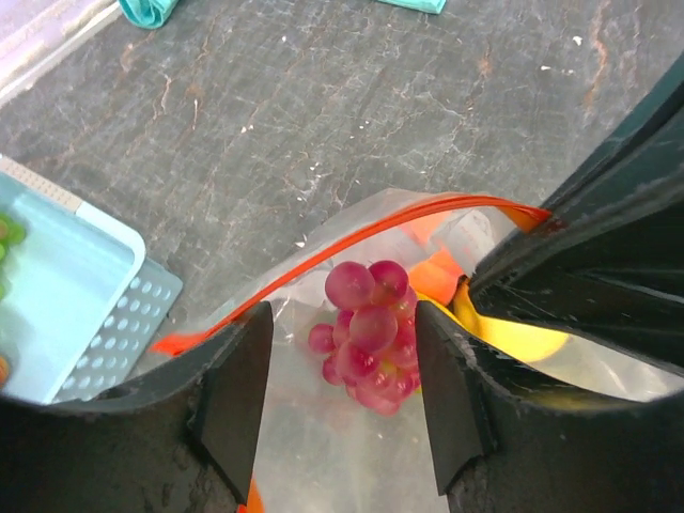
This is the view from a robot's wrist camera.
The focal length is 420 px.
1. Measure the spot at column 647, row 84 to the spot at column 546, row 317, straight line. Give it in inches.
Around 15.5 in, point to point.
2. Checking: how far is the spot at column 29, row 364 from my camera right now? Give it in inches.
The spot at column 29, row 364 sits about 13.2 in away.
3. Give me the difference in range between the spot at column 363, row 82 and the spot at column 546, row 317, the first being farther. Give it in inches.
Around 11.4 in, I think.
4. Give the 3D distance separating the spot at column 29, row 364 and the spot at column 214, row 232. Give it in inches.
Straight line: 7.2 in.
